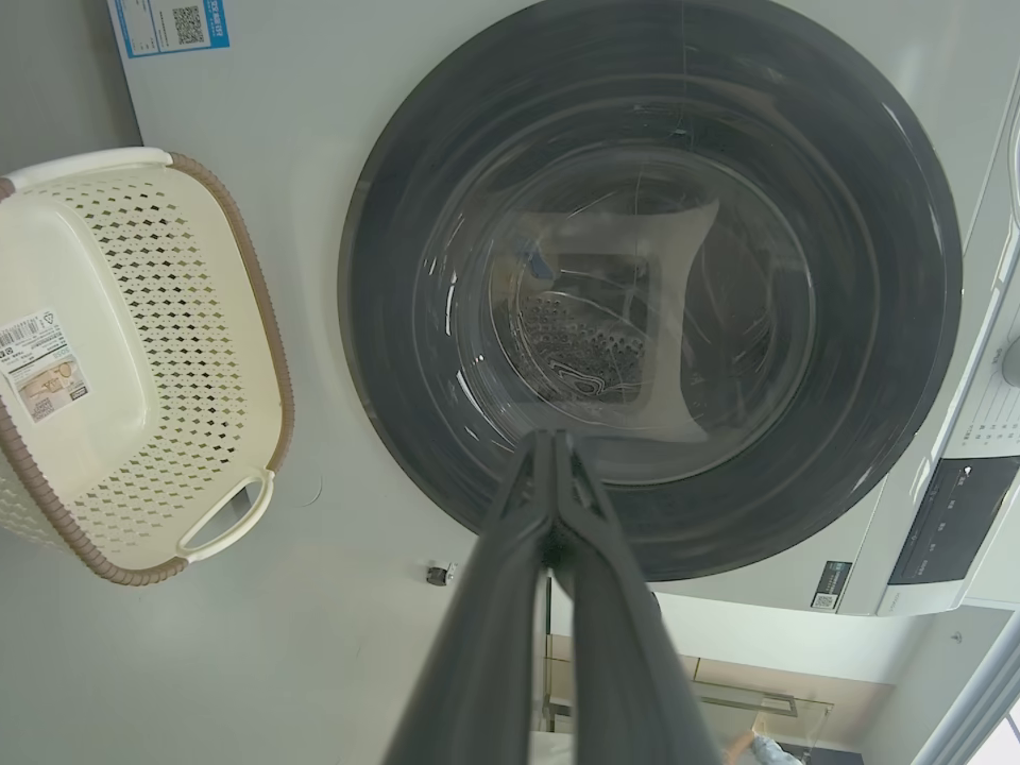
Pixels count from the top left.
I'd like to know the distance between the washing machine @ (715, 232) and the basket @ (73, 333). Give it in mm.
534 millimeters
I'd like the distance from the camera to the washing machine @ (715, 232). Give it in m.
0.404 meters
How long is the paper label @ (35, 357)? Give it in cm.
7.6 centimeters
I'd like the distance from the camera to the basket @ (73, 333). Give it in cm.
42.3 centimeters
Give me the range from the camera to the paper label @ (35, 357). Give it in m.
0.394 meters
